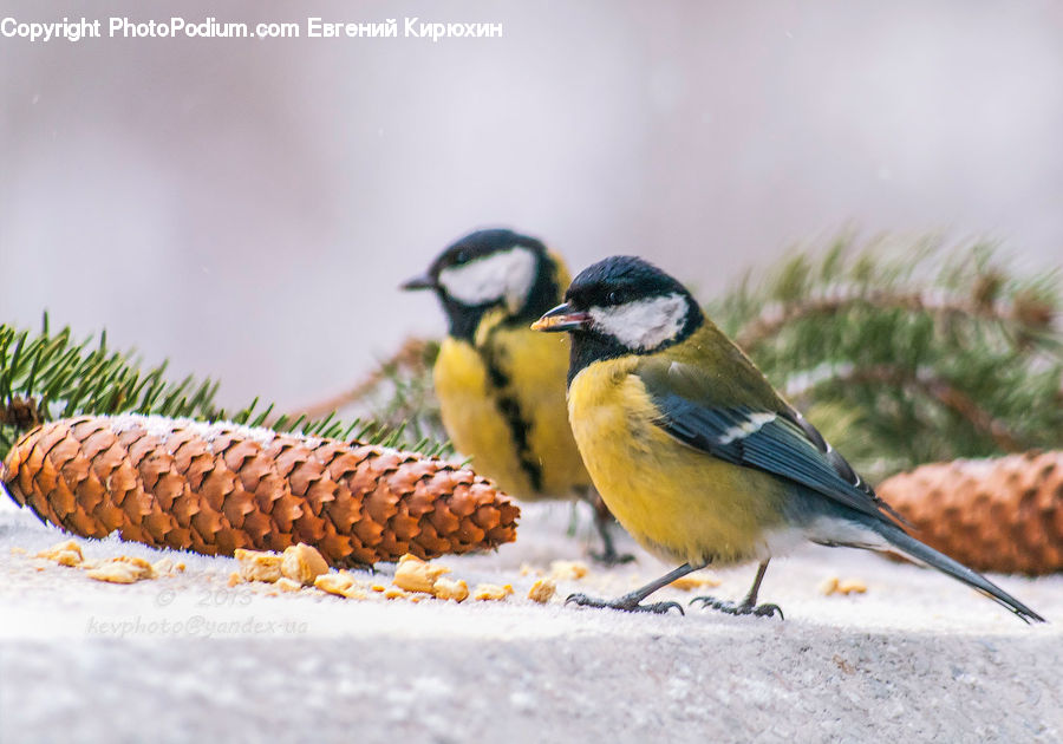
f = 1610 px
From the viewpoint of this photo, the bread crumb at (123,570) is two hundred seventy-three millimetres away.
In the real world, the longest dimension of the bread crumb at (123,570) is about twelve millimetres.
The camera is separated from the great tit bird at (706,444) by three hundred twenty-four millimetres.
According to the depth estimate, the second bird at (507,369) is four hundred twenty-one millimetres from the camera.
